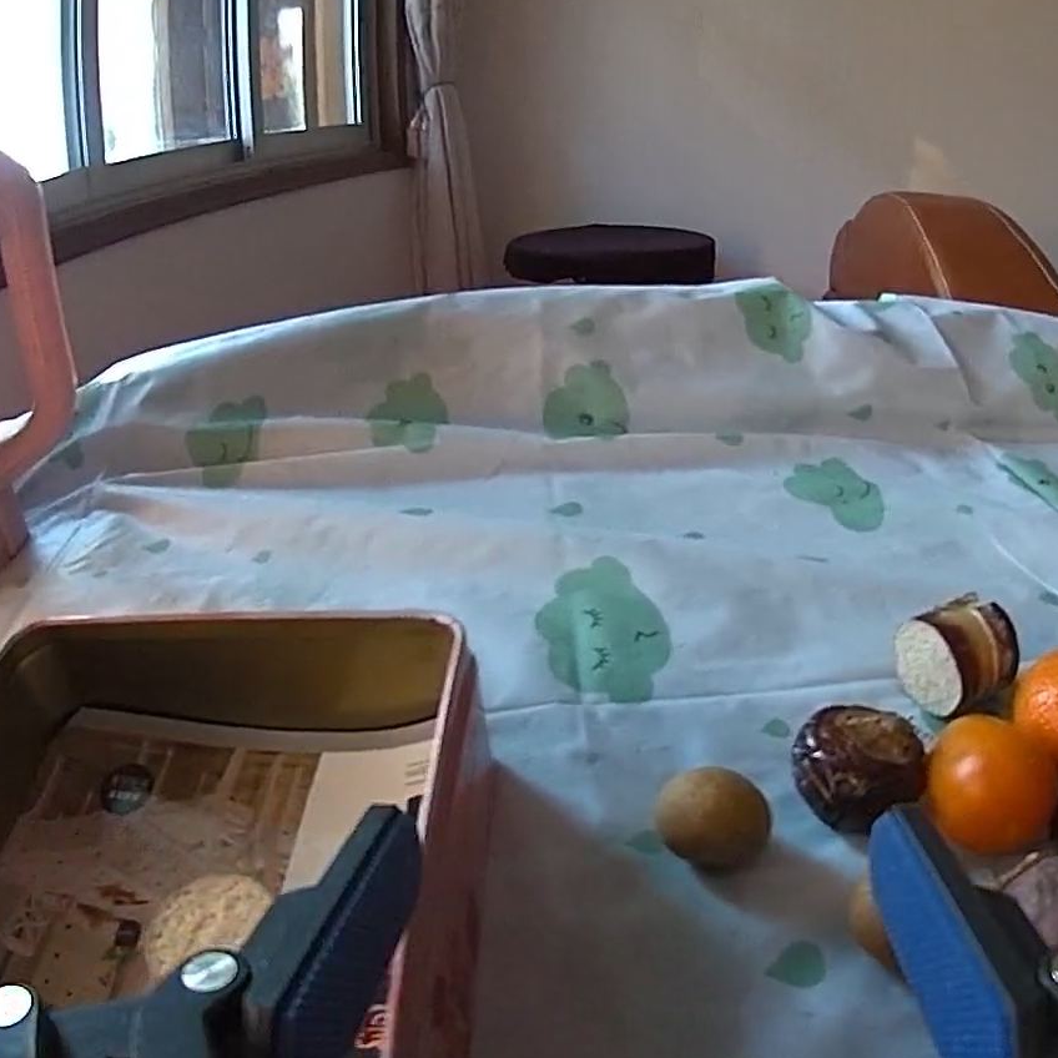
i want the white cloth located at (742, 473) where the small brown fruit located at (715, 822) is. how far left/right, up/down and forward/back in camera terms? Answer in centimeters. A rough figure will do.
left by 3, down by 12 and back by 18

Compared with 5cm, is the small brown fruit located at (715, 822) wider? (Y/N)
N

